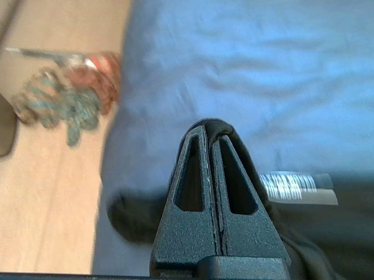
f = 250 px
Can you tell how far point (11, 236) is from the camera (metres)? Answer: Looks like 0.812 m.
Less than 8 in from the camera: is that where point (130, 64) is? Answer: no
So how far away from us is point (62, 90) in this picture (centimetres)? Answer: Looks like 106.0 cm.
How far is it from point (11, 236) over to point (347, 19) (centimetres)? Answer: roughly 111.7 cm
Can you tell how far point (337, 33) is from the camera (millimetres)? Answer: The camera is 512 mm from point (337, 33).
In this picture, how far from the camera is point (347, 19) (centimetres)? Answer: The camera is 53.4 cm from point (347, 19).
